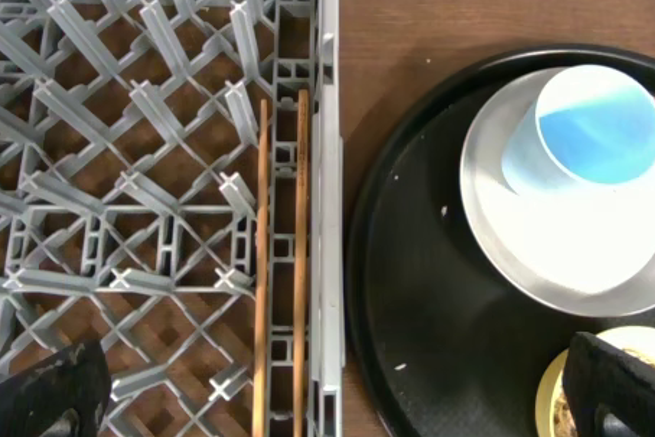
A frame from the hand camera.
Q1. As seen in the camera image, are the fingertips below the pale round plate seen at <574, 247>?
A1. Yes.

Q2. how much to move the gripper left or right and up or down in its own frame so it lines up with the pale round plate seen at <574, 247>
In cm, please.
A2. Right: 17.3 cm, down: 11.3 cm.

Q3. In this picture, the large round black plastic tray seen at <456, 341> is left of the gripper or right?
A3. Right.

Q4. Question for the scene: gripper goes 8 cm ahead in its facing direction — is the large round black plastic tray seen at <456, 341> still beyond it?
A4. Yes.

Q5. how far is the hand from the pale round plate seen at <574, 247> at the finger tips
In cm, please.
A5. 30.3 cm.

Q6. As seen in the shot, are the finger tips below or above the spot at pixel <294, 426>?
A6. Above.

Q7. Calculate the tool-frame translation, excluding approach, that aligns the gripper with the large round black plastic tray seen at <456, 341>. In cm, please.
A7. Right: 8.1 cm, down: 16.1 cm.

